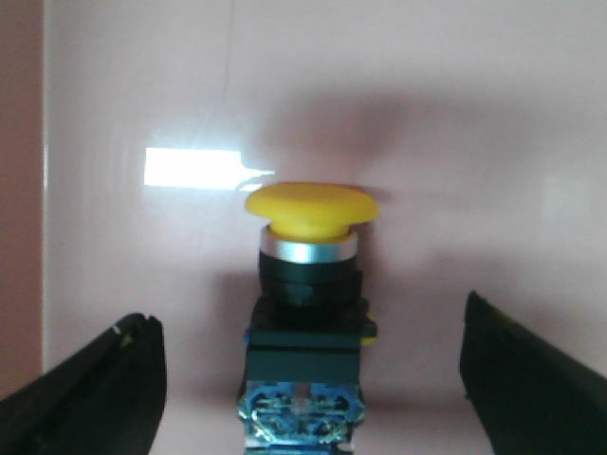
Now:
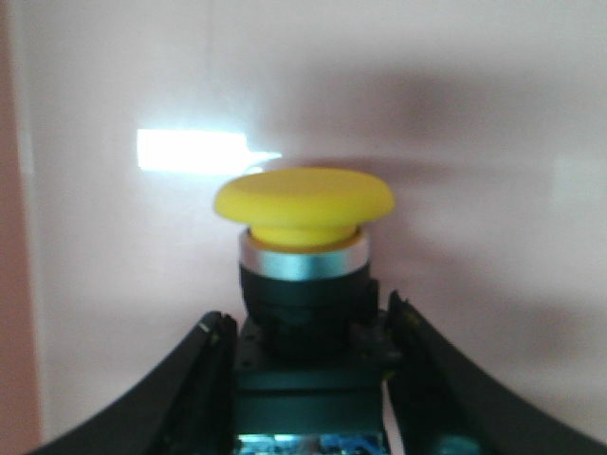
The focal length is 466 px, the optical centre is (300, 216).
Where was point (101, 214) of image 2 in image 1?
[117, 225]
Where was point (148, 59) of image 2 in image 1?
[168, 81]
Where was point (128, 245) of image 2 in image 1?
[142, 255]
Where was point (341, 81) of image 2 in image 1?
[346, 105]
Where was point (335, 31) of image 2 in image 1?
[341, 60]
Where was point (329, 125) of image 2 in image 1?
[334, 145]
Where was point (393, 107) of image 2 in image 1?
[393, 130]
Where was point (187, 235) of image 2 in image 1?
[198, 246]
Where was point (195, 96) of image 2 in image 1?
[210, 116]
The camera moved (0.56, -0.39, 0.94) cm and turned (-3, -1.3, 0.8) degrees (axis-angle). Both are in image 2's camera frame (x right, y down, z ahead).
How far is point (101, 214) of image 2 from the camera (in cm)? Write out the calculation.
Match in image 1: (117, 225)
Lens distortion: small
Corrected for the turn = (117, 225) rotated by (3, 1.3, -0.8) degrees = (129, 203)
Disparity in x = 129 − 101 = 28 px
Pixels from centre = 129 − 300 = -171 px
Depth = (focal length × move right − pixels from centre × move ahead) / disparity = (466 × 0.56 − (-171) × 0.94) / 28 = (260.96 − (-160.74)) / 28 = 421.7 / 28 = 15.1 cm
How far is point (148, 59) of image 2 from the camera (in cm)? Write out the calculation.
Match in image 1: (168, 81)
Lens distortion: small
Corrected for the turn = (168, 81) rotated by (3, 1.3, -0.8) degrees = (175, 57)
Disparity in x = 175 − 148 = 27 px
Pixels from centre = 175 − 300 = -125 px
Depth = (focal length × move right − pixels from centre × move ahead) / disparity = (466 × 0.56 − (-125) × 0.94) / 27 = (260.96 − (-117.5)) / 27 = 378.46 / 27 = 14.0 cm
